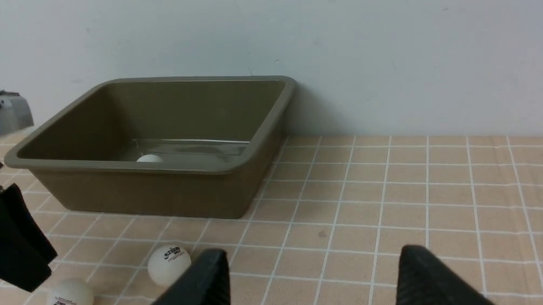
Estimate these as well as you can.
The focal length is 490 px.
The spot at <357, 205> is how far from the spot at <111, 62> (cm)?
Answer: 42.7 centimeters
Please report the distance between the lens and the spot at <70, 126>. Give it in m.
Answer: 0.671 meters
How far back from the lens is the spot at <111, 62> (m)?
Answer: 0.734 meters
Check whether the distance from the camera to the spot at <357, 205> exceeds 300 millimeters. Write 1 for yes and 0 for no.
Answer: 1
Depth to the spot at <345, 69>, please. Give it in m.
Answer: 0.634 meters
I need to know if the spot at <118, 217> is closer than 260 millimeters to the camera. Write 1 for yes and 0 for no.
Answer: 0
